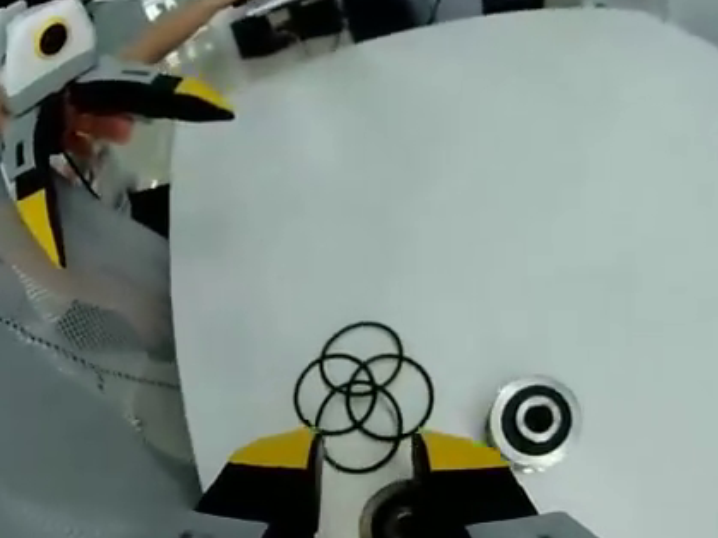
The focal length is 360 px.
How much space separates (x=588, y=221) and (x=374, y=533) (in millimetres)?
219

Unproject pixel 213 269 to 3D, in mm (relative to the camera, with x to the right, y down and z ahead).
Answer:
(-106, 1, 249)

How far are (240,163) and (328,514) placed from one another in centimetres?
31.0

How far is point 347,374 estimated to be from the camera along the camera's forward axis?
0.594 feet

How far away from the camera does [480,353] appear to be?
0.172m

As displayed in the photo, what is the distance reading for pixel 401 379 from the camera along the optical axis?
0.173m

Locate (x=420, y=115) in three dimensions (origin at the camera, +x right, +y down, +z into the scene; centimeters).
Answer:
(5.9, -14.7, 32.1)

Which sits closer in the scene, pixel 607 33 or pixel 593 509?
pixel 593 509

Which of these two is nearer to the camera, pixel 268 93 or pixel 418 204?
pixel 418 204

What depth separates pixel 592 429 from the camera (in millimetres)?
133

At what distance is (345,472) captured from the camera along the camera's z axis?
0.489 ft

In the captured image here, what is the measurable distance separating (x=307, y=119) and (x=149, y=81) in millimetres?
192

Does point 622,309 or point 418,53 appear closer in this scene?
point 622,309

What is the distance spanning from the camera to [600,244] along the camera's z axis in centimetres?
19.3

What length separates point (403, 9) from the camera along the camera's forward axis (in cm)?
195.1

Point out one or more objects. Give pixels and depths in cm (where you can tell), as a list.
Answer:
- loose rubber rings [360,398]
- metal wheel [396,523]: 11.5 cm

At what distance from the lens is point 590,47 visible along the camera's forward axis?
0.399 meters

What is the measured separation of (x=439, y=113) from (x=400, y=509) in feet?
1.048
